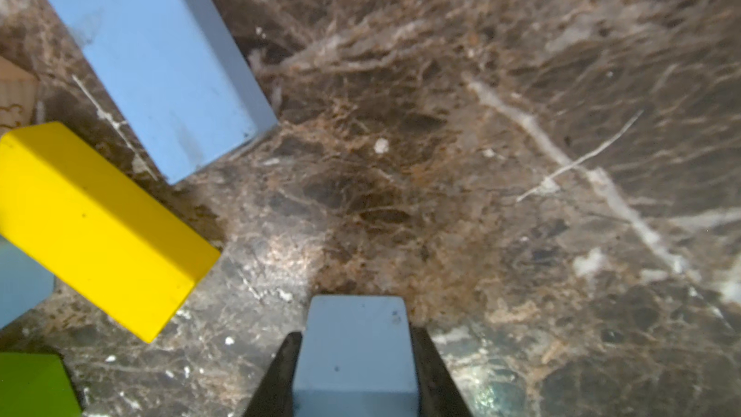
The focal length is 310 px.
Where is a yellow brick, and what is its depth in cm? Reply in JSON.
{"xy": [58, 201], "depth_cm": 8.2}
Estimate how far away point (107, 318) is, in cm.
11.3
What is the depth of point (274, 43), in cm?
8.1
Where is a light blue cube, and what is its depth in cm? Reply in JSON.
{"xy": [356, 385], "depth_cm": 7.4}
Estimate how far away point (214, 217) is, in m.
0.097
